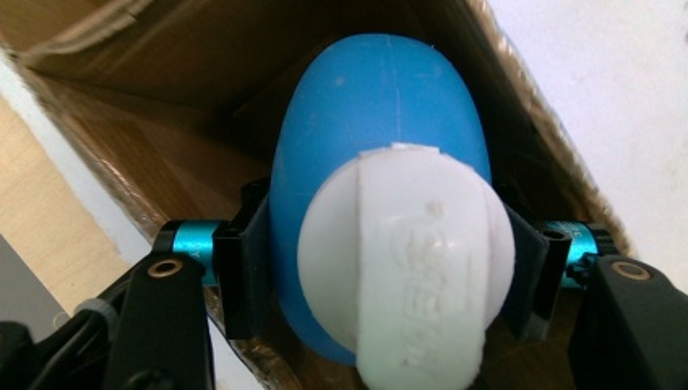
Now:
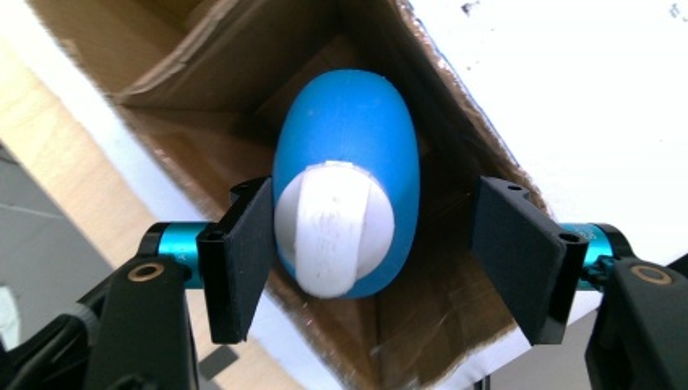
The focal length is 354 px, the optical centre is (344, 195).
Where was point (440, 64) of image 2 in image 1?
[501, 44]
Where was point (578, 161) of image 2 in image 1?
hidden
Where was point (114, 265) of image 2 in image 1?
[47, 287]
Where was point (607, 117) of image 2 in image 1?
[618, 144]
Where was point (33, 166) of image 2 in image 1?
out of view
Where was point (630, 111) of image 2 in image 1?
[641, 138]
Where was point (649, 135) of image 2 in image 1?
[660, 165]
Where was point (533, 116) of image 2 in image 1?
hidden
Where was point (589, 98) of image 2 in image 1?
[600, 122]
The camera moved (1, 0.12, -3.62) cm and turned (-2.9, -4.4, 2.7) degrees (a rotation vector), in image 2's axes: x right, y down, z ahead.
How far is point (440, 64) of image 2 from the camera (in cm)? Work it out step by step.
Match in image 1: (501, 44)
Lens distortion: small
Corrected for the turn = (501, 44) rotated by (2.9, 4.4, -2.7) degrees = (531, 8)
Disparity in x = 531 - 440 = 91 px
Pixels from centre = 531 - 344 = 187 px
Depth = (focal length * move right - pixels from centre * move ahead) / disparity = (354 * 1 - 187 * (-3.62)) / 91 = (354 - (-676.94)) / 91 = 1030.94 / 91 = 11.3 cm
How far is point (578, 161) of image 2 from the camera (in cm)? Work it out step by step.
Match in image 1: hidden, so can't triangulate
Depth by eye ≈ 27.2 cm
